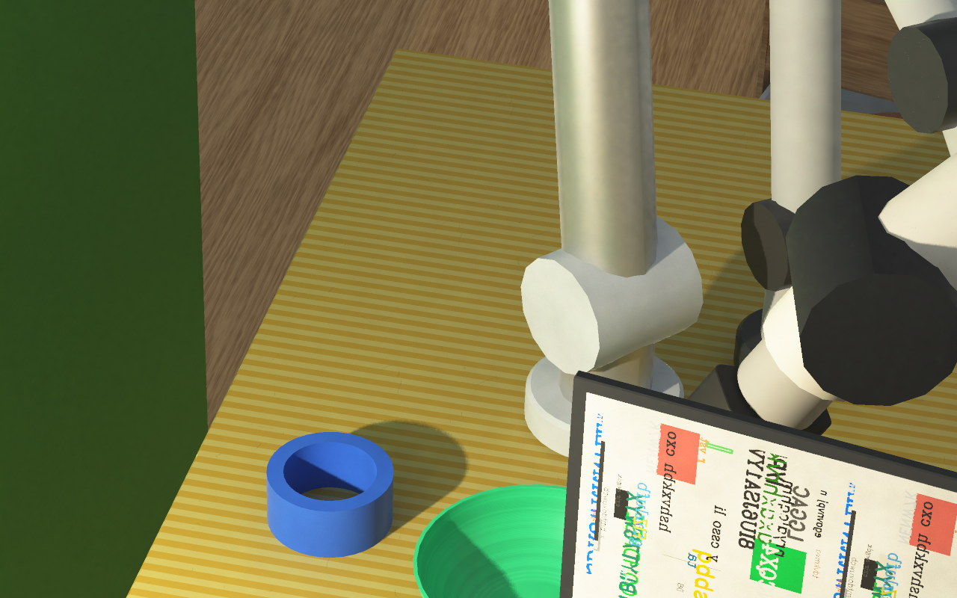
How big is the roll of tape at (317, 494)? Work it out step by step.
True size: about 10.1 cm
Opposite edges: (267, 494), (392, 494)
Apparent size = 392 - 267 = 125 px
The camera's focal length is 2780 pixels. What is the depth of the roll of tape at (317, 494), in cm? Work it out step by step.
Depth = focal length * true size / apparent size = 2780 * 10.1 / 125 = 224.6 cm
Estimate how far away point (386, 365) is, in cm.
245.2
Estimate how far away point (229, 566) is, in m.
2.22
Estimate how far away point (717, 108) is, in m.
2.83
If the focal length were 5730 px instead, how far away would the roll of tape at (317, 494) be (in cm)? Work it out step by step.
Depth = focal length * true size / apparent size = 5730 * 10.1 / 125 = 463.0 cm
